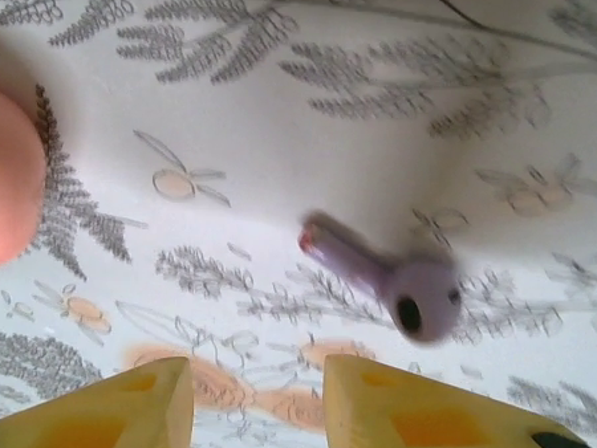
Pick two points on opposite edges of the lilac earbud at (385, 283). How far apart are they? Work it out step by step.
Real size ≈ 3.0 cm
Endpoints: (310, 258), (460, 309)
Size in pixels = √((460 − 310)² + (309 − 258)²) = 158 px
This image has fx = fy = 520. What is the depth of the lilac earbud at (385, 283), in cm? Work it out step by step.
Depth = focal length × real size / size in pixels = 520 × 3.0 / 158 = 9.9 cm
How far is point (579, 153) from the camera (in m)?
0.076
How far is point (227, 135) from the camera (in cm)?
9.1
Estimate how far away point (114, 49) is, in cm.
8.4
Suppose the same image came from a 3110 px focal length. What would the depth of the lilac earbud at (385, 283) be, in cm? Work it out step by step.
Depth = focal length × real size / size in pixels = 3110 × 3.0 / 158 = 59.1 cm
